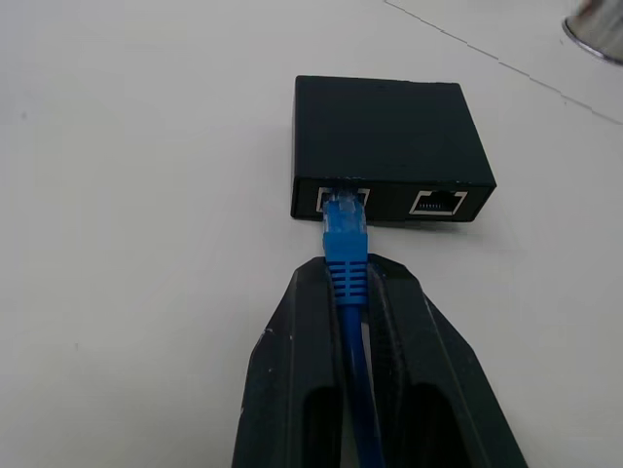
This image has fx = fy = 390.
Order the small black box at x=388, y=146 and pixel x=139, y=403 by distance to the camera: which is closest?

pixel x=139, y=403

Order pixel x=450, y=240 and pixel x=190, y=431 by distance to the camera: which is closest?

pixel x=190, y=431

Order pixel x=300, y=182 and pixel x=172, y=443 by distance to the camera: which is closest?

pixel x=172, y=443

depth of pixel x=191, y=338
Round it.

approximately 10 centimetres

